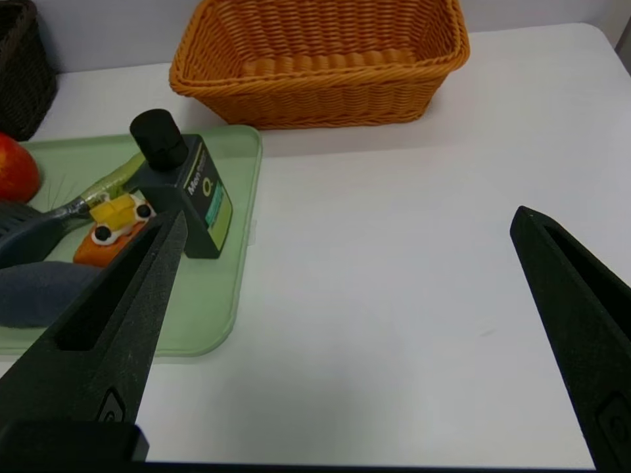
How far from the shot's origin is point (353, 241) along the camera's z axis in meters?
0.388

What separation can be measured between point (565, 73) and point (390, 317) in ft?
1.200

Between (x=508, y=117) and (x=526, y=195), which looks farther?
(x=508, y=117)

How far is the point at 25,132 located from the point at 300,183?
0.374 metres

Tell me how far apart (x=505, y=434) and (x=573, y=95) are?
0.371 metres

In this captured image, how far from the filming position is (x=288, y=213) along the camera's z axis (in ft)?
1.367

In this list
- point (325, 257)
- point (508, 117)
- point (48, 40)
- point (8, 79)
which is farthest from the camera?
point (48, 40)

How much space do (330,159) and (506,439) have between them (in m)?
0.297

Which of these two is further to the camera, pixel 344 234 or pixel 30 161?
pixel 30 161

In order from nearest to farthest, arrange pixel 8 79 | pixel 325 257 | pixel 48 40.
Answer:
1. pixel 325 257
2. pixel 8 79
3. pixel 48 40

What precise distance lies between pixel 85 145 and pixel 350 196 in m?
0.335

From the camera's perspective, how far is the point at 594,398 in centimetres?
8.2

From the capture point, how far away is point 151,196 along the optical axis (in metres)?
0.321

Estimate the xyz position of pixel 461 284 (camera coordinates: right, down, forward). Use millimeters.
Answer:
(119, 40, 350)

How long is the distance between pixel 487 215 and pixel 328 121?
0.196 meters

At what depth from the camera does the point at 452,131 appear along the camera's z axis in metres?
0.453

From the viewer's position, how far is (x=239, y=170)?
455mm

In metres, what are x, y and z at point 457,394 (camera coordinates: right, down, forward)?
(0.100, 0.112, 0.301)

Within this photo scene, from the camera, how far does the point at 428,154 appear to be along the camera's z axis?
1.437 feet

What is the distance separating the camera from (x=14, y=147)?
0.443 m

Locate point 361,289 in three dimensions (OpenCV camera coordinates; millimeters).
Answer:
(38, 44, 359)

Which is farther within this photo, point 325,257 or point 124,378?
point 325,257

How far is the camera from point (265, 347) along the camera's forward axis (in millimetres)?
340
